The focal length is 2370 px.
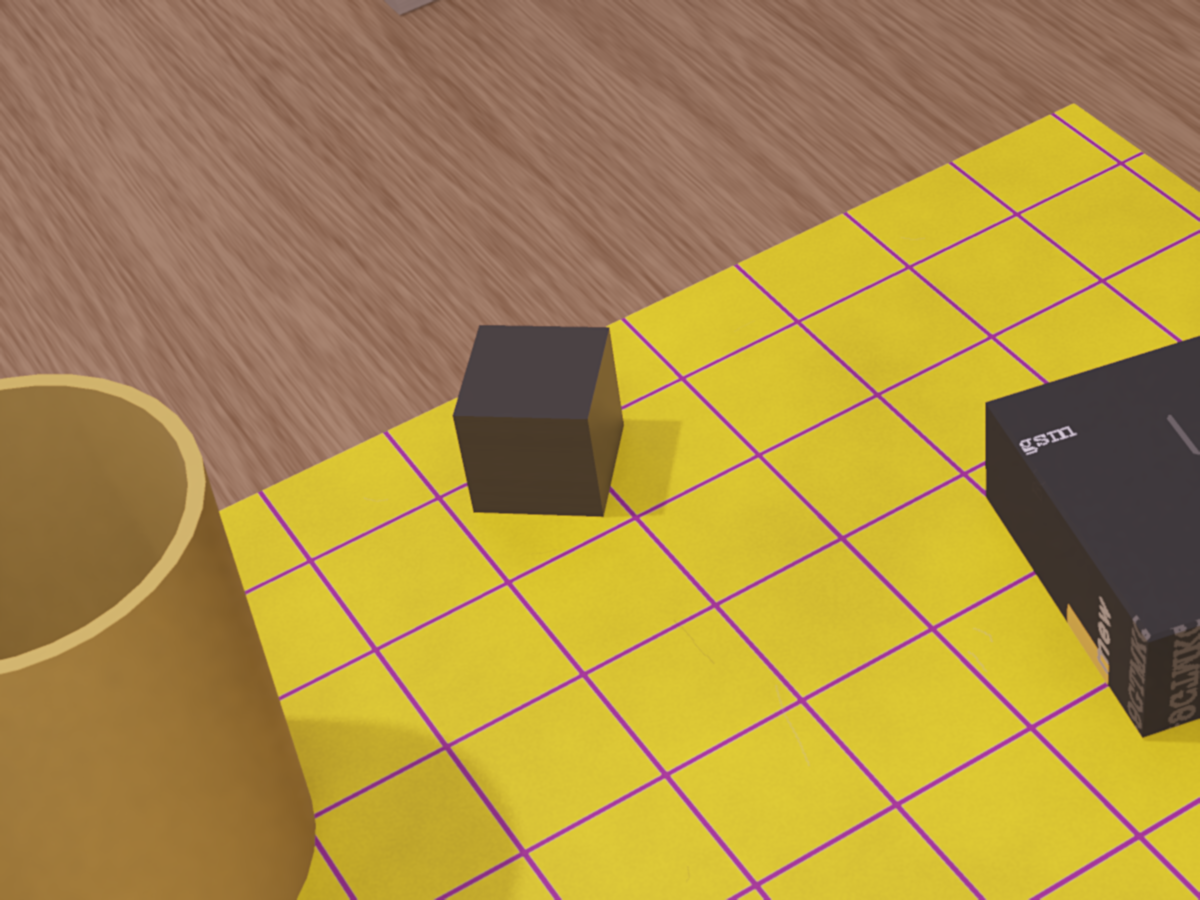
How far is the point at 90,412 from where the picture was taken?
0.435m

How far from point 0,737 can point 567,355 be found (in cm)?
17.5

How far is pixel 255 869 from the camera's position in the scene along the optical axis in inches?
17.49

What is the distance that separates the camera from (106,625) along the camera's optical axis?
0.386m

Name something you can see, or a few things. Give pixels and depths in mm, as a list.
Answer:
- cube [539,420]: 510 mm

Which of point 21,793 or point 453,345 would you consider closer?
point 21,793

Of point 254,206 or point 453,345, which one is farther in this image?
point 254,206

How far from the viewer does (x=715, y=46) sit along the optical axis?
1.888m

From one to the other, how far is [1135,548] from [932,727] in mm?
54

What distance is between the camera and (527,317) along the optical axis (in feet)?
5.487

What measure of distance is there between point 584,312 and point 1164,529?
1.215 meters

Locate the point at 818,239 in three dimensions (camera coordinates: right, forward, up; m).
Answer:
(0.054, 0.590, 0.052)

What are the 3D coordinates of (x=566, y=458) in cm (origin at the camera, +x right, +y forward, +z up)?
(-0.7, 51.7, -0.2)

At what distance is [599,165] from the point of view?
1.792 m

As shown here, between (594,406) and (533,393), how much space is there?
0.014m

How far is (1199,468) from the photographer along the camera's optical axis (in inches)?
18.75

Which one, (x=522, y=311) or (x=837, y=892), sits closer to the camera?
(x=837, y=892)

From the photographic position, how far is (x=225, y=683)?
1.375 feet
